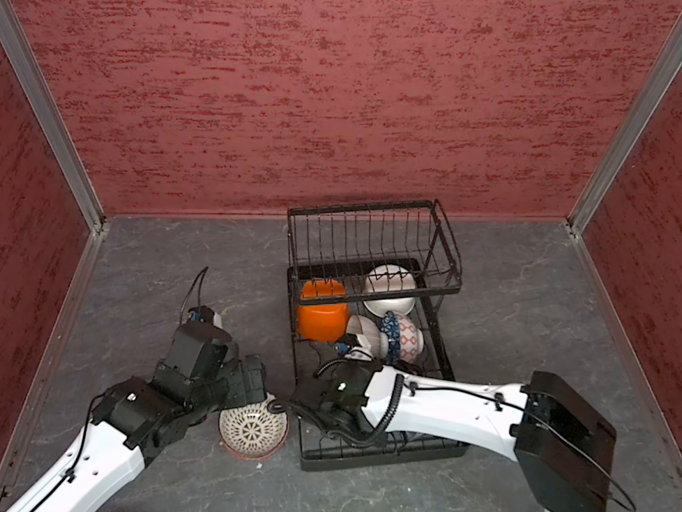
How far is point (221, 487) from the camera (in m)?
0.84
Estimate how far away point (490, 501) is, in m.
0.83
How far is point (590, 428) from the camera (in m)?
0.49
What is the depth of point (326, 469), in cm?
85.4
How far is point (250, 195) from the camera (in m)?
1.22
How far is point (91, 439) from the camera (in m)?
0.50
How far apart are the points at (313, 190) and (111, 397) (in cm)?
77.3
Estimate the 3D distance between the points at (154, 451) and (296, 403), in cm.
20.9
